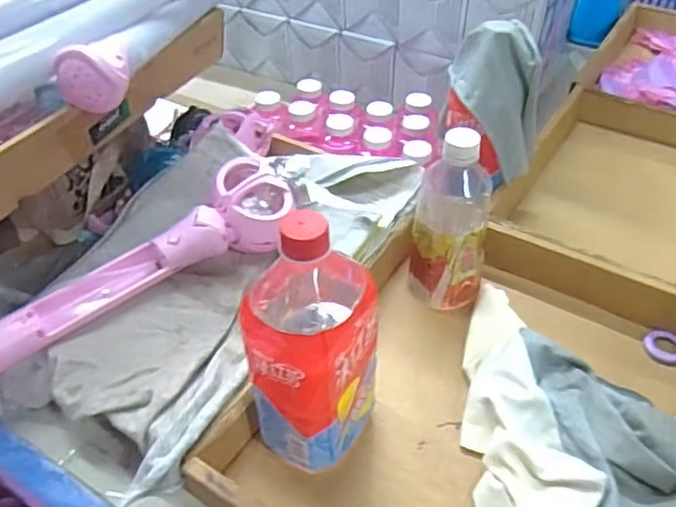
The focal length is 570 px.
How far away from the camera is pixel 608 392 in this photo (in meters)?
0.48

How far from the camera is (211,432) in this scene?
1.436 ft

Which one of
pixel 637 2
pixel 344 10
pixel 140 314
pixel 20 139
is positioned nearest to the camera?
pixel 20 139

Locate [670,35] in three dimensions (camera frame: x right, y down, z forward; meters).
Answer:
(0.580, -0.381, 0.973)

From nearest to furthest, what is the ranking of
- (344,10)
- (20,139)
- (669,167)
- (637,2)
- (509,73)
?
(20,139)
(509,73)
(669,167)
(344,10)
(637,2)

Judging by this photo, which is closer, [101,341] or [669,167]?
[101,341]

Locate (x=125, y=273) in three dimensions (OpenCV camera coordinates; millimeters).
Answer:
(-193, 18, 534)

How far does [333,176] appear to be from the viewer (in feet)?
2.21

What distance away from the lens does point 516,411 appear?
46.2 cm

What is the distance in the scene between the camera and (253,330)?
37.9cm

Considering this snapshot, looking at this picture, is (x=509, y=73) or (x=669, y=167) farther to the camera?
(x=669, y=167)

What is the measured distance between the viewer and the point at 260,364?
1.268 feet

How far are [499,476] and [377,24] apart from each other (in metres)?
0.62

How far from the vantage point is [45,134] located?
0.48 metres

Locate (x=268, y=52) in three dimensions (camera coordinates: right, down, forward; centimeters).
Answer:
(-11.1, -32.3, 92.9)

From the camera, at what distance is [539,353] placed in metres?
0.50

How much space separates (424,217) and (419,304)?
110 mm

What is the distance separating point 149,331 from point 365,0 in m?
0.54

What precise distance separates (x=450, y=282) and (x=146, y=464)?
30.8 centimetres

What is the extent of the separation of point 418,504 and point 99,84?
16.21 inches

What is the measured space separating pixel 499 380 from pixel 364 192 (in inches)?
11.20

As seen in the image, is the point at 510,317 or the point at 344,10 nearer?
the point at 510,317

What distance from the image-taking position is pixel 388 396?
20.14 inches
